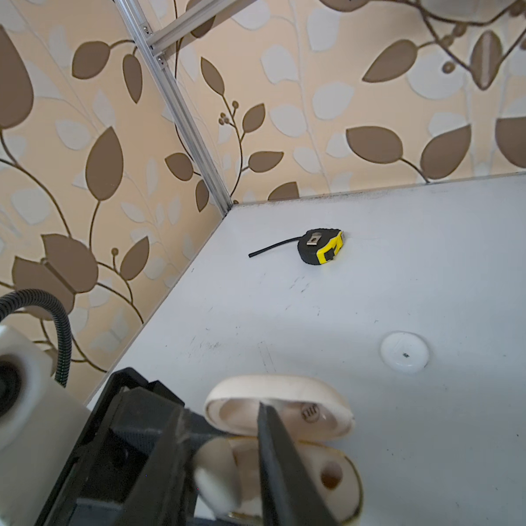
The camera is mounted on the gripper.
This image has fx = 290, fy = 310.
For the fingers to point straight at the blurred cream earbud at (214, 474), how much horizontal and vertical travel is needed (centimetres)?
Left 0.3 centimeters; down 1.3 centimeters.
